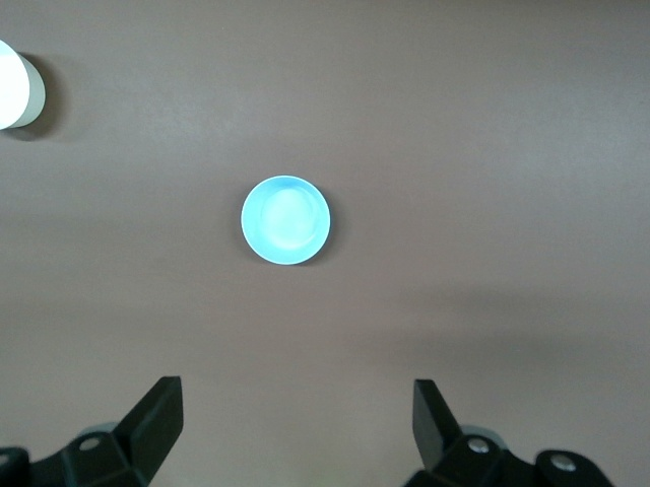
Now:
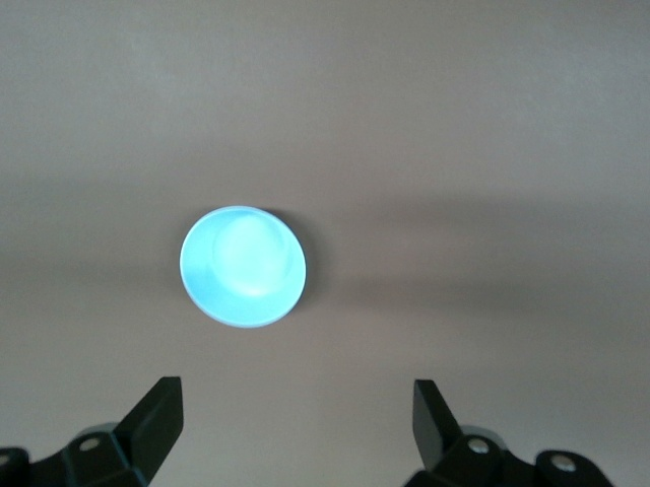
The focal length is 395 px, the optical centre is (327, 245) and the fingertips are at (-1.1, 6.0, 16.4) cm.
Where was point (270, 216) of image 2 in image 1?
[308, 184]
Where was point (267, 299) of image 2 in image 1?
[298, 250]
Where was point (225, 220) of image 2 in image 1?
[274, 189]
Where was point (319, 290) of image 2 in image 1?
[337, 247]
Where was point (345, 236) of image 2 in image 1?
[358, 206]
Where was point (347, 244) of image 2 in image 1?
[359, 212]
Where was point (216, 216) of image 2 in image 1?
[271, 182]
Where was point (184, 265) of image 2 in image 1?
[243, 216]
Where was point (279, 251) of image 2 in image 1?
[309, 216]
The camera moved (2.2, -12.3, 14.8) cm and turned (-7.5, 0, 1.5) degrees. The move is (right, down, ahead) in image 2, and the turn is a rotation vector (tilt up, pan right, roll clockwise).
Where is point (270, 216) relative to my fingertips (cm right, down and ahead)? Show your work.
Match in image 1: (308, 184)
Lens distortion: small
Without the rotation = (308, 184) rotated by (7.5, 0, -1.5) degrees = (305, 130)
Parallax in y = 130 - 216 = -86 px
Pixels from centre = 130 - 245 = -115 px
Depth = (focal length * move down - pixels from centre * move ahead) / parallax = (395 * (-12.3) - (-115) * 14.8) / (-86) = (-4858.5 - (-1702)) / (-86) = -3156.5 / (-86) = 36.7 cm
Right of the camera = (x - centre x) * depth / focal length = (270 - 327) * 36.7 / 395 = -5.3 cm
Down from the camera = (y - centre y) * depth / focal length = (216 - 245) * 36.7 / 395 = -2.7 cm
From the fingertips = (right, down, depth) - fingertips = (-5.3, -2.7, 36.7) - (-1.1, 6.0, 16.4) = (-4.2, -8.7, 20.3) cm
Would the fingertips close on that exact spot? no
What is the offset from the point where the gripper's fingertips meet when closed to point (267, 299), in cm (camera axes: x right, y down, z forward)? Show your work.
Match in image 1: (298, 250)
Lens distortion: small
Without the rotation = (298, 250) rotated by (7.5, 0, -1.5) degrees = (297, 199)
Parallax in y = 199 - 299 = -100 px
Pixels from centre = 199 - 245 = -46 px
Depth = (focal length * move down - pixels from centre * move ahead) / parallax = (395 * (-12.3) - (-46) * 14.8) / (-100) = (-4858.5 - (-680.8)) / (-100) = -4177.7 / (-100) = 41.8 cm
Right of the camera = (x - centre x) * depth / focal length = (267 - 327) * 41.8 / 395 = -6.3 cm
Down from the camera = (y - centre y) * depth / focal length = (299 - 245) * 41.8 / 395 = 5.7 cm
From the fingertips = (right, down, depth) - fingertips = (-6.3, 5.7, 41.8) - (-1.1, 6.0, 16.4) = (-5.2, -0.3, 25.4) cm
Would the fingertips close on that exact spot? no
